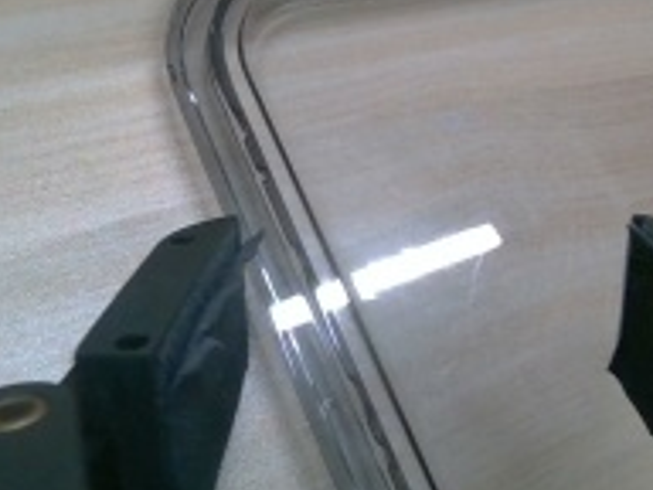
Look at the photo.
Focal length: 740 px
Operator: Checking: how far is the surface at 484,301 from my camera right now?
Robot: 125 millimeters
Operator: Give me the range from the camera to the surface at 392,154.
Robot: 131 millimeters
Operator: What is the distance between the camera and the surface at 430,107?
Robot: 139 millimeters
